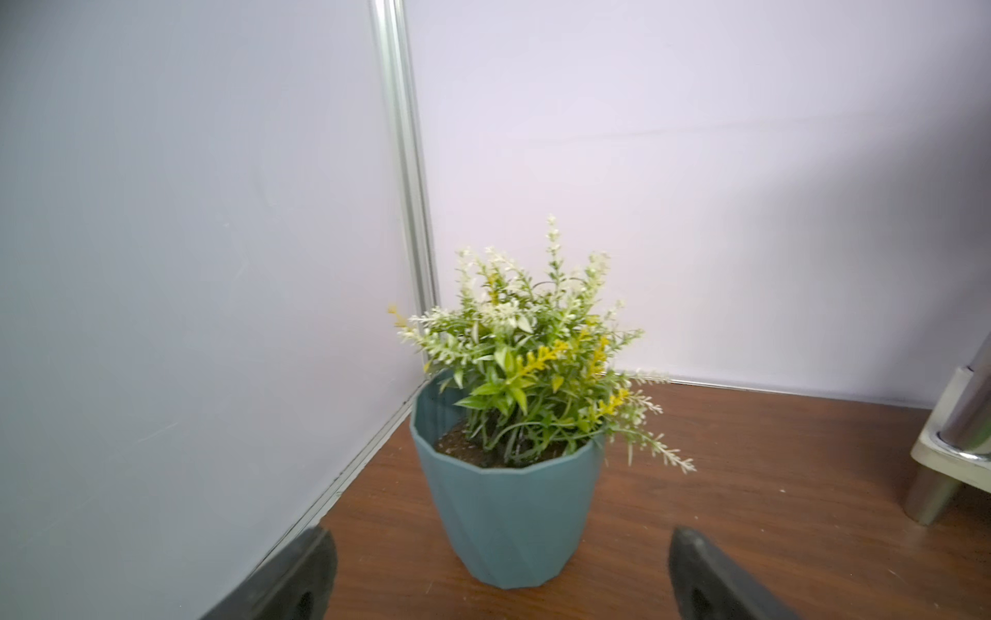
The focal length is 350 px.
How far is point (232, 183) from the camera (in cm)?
27.5
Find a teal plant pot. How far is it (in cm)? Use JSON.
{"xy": [510, 515], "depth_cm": 20.2}
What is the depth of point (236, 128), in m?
0.276
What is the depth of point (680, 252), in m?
0.434
